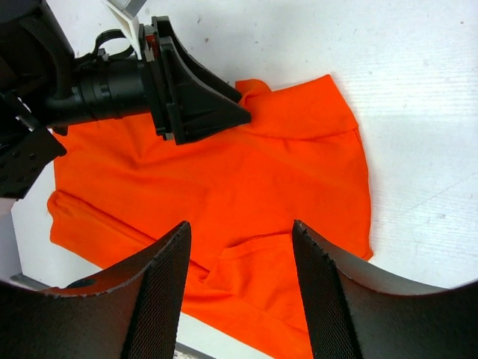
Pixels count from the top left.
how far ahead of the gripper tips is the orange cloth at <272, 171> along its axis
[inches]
6.4
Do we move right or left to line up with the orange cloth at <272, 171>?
right
